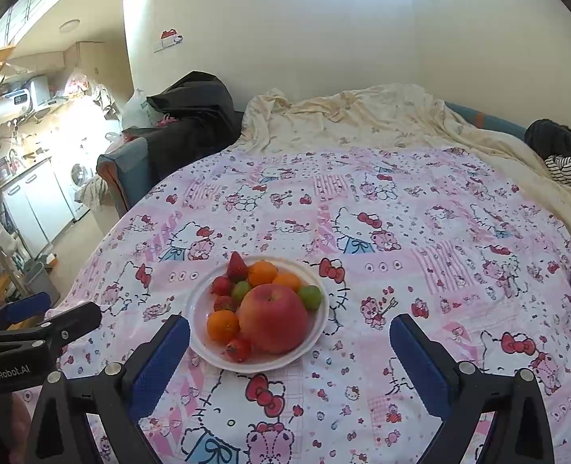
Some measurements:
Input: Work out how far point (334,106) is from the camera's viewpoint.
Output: 129.4 centimetres
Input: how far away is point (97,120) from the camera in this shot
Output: 212.7 centimetres
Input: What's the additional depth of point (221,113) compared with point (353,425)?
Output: 94.5 centimetres
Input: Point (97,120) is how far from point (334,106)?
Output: 277.5 centimetres
